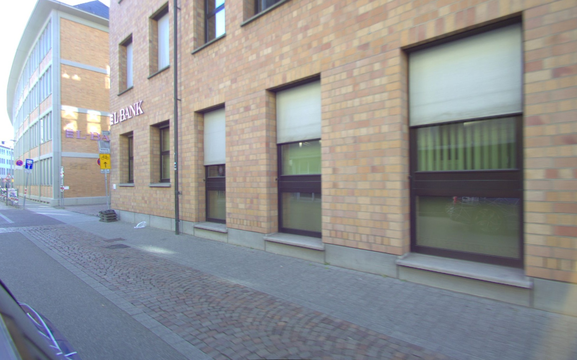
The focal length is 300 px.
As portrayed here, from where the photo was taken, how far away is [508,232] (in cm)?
411

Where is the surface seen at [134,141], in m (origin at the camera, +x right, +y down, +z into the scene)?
(-5.79, -1.40, 11.58)

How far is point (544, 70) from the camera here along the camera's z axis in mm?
3442

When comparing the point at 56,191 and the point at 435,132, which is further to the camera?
the point at 56,191

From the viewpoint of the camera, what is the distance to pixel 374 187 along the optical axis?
16.0 ft

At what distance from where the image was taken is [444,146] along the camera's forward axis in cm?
454

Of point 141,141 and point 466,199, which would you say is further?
point 141,141

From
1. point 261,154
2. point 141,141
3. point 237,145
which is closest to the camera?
point 261,154

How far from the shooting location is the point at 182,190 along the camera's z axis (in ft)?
29.7

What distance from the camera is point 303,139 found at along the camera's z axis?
6.26 m

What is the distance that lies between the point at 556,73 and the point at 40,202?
3118cm

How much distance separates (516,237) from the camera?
4083 mm

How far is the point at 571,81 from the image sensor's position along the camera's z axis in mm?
3299

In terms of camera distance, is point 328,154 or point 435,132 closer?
point 435,132

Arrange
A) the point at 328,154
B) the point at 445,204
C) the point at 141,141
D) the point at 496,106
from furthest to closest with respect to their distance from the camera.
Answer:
the point at 141,141, the point at 328,154, the point at 445,204, the point at 496,106

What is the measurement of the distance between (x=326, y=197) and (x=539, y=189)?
3.36m

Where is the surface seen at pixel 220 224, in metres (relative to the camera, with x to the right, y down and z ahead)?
(-1.76, 1.24, 8.32)

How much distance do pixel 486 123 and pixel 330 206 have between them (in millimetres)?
2652

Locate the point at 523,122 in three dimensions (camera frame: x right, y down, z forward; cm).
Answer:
(311, -71, 389)

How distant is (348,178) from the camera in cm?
521

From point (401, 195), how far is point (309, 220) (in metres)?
2.32

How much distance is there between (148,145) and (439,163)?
9514 mm

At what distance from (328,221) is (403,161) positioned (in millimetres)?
2112
